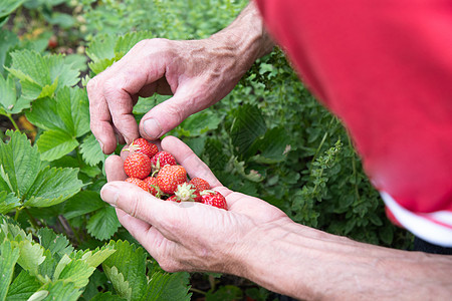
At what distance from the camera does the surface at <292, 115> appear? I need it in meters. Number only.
0.853
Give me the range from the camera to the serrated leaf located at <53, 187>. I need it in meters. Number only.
0.668
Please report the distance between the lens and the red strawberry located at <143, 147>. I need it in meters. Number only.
0.707
